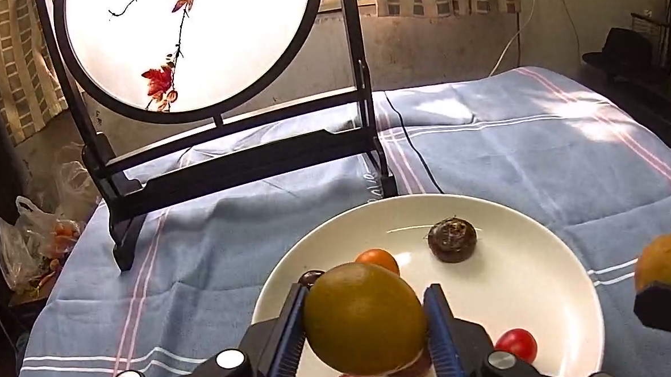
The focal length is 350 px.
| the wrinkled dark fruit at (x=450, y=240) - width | 4.3 centimetres |
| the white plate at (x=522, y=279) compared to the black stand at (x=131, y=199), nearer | The white plate |
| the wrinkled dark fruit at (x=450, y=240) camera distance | 29.0 centimetres |
